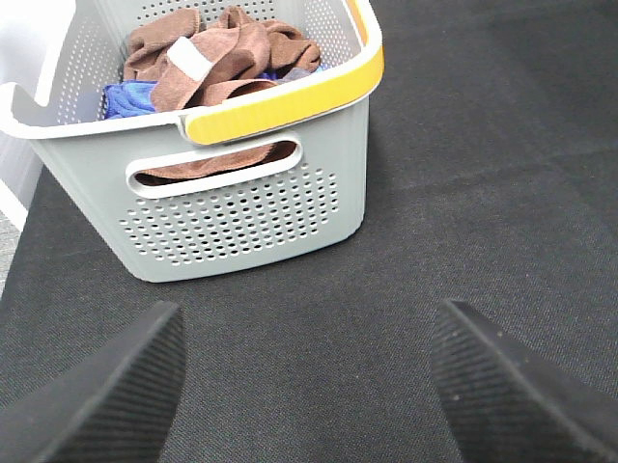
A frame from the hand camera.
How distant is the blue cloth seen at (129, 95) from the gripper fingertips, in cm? 44.4 centimeters
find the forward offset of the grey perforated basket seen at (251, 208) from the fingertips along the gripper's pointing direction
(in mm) 254 millimeters
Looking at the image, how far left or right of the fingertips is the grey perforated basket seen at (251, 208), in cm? 4.1 centimeters left
